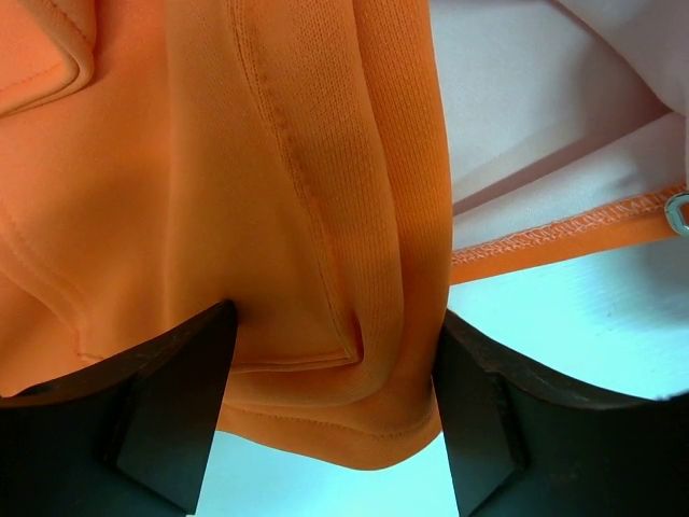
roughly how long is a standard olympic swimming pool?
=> 50 metres
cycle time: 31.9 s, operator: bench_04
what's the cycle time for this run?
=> The cycle time is 31.9 s.
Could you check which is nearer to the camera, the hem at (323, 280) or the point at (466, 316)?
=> the hem at (323, 280)
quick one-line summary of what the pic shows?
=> A close-up of a bright garment between two dark gripper fingers, over a pale surface.
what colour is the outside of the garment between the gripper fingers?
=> It's orange.
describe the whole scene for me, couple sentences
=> A stitched fabric garment fills most of the upper view, with its pale inner side showing on the right and a bit of a metal ring at the right edge. Two dark gripper fingers come in from the lower left and lower right. Underneath is a plain, light surface.
